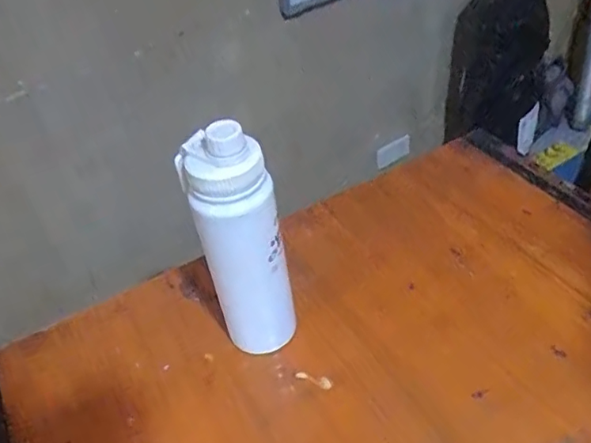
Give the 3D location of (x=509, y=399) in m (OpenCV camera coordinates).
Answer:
(0.221, 0.184, 0.576)

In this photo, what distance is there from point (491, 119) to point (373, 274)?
1.24m

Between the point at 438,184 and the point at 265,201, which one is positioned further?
the point at 438,184

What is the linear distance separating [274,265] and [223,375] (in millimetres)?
147

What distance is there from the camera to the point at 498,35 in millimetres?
1777

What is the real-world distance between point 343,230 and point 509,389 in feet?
0.97

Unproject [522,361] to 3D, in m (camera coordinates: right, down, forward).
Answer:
(0.250, 0.154, 0.613)

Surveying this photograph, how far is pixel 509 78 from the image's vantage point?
5.735ft

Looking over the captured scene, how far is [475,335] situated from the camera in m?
0.64

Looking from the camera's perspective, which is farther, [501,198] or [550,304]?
[501,198]

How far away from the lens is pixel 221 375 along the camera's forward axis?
608 millimetres

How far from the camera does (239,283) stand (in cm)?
56.6

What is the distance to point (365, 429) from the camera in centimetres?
55.2

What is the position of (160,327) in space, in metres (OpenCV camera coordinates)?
(-0.166, 0.131, 0.685)

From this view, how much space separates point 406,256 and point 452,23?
4.605ft

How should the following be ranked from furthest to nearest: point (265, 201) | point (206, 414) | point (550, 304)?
point (550, 304) > point (206, 414) > point (265, 201)

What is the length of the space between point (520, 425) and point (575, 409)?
6.3cm

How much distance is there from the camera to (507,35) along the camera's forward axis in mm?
1749

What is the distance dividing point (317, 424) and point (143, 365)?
0.698 feet

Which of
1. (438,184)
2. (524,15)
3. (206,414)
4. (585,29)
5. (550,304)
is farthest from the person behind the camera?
(585,29)

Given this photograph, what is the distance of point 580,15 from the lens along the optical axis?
219.1cm

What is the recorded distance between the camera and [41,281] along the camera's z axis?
990 millimetres

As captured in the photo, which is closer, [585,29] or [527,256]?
[527,256]
